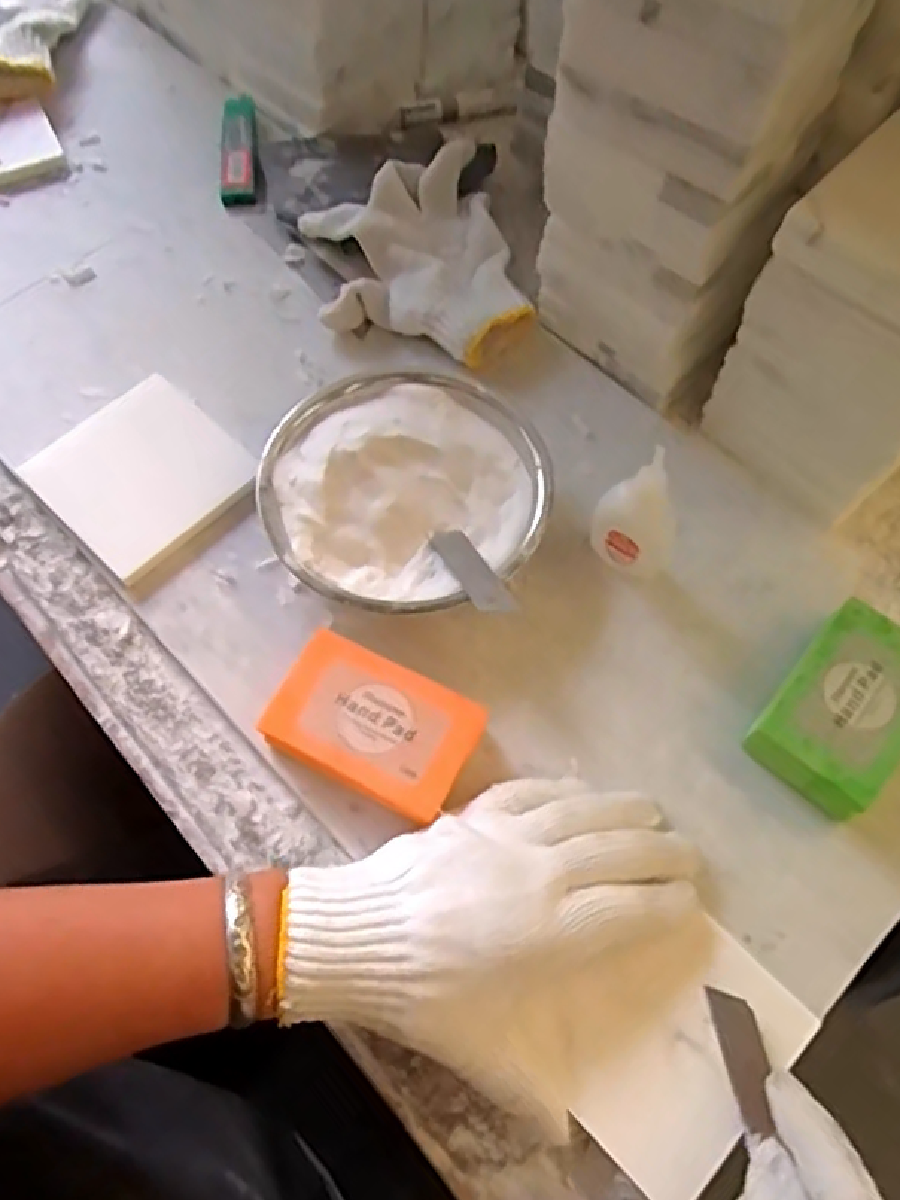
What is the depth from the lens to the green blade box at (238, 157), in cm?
60.2
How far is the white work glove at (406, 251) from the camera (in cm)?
53.3
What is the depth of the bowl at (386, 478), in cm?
45.4
